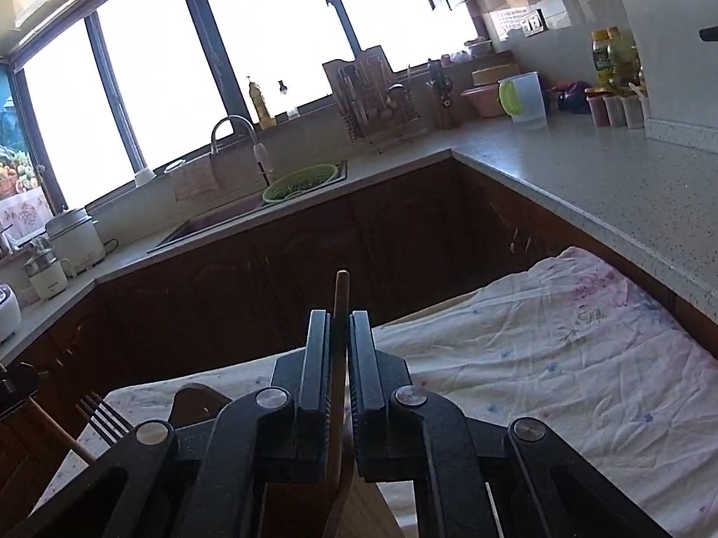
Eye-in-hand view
The dish rack measures 0.3 m across.
In this image, the depth of the dish rack is roughly 1.5 m.
